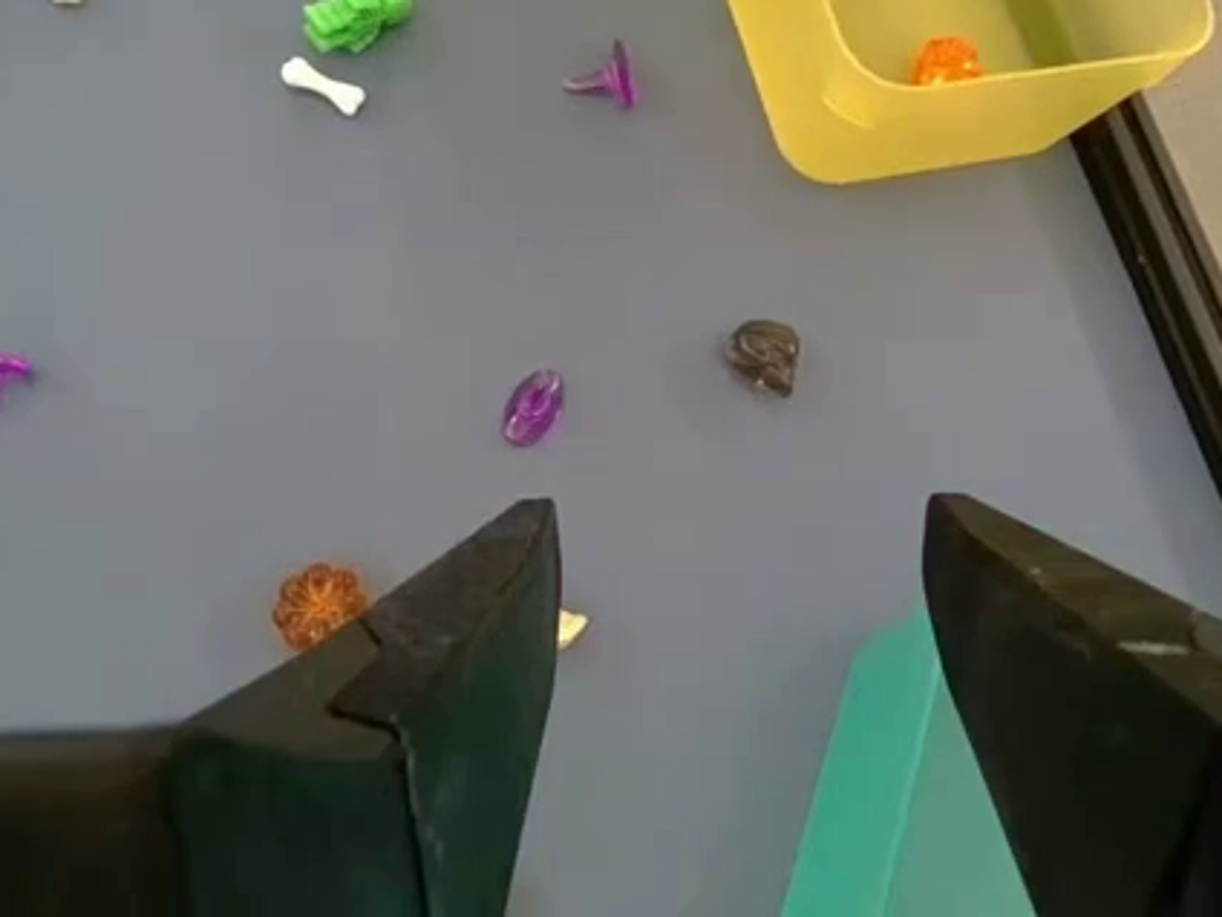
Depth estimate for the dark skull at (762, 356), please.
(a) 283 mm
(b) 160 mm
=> a
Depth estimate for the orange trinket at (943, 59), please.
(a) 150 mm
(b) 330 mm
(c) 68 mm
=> b
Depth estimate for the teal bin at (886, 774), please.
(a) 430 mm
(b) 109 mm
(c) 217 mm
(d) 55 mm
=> c
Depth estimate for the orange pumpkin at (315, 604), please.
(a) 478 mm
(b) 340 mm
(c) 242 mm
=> c
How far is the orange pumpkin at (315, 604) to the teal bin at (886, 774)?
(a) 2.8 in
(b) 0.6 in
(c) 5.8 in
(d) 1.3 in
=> c
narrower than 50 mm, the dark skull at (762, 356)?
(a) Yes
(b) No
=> a
